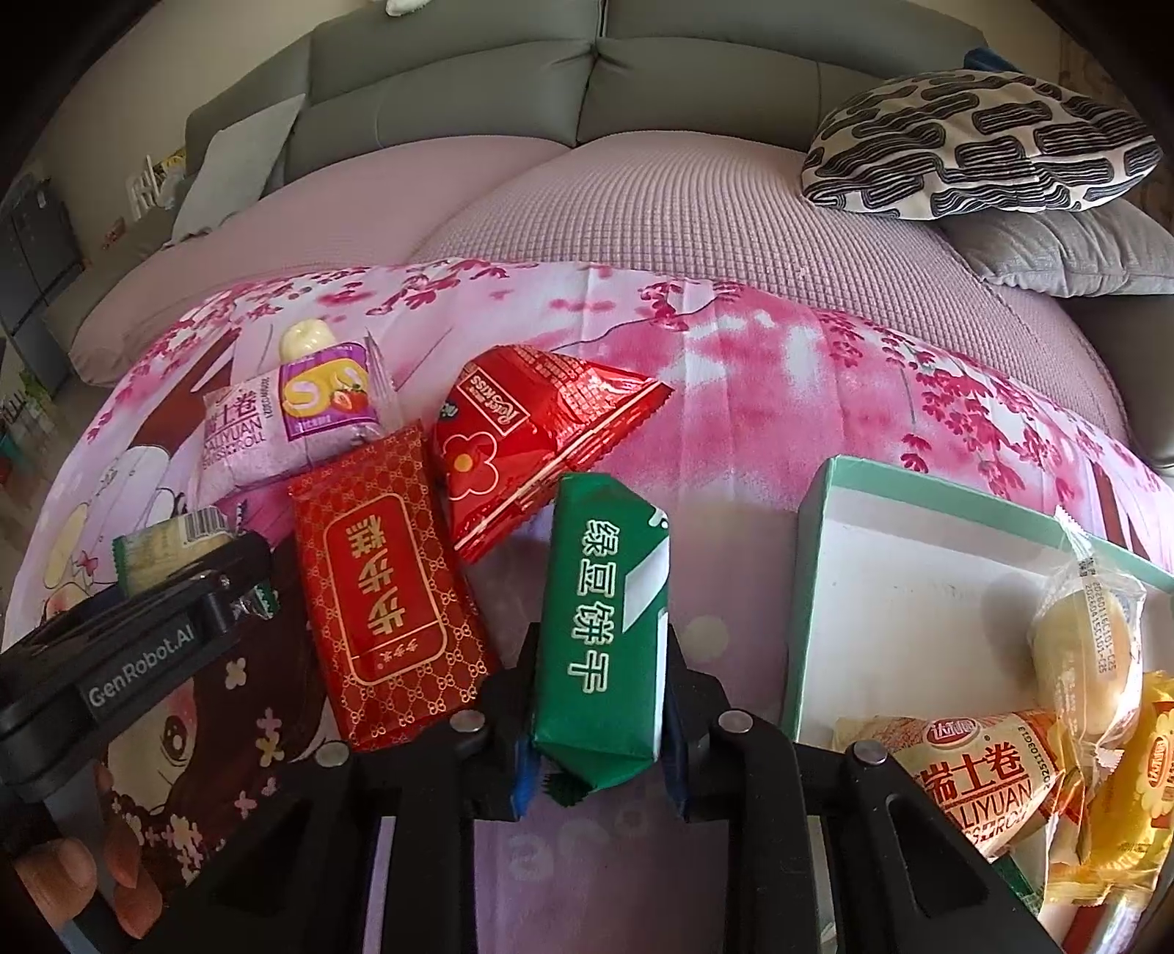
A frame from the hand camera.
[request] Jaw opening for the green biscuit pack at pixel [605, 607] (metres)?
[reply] Around 0.025 metres
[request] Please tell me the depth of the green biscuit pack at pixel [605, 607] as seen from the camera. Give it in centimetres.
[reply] Around 9.0 centimetres
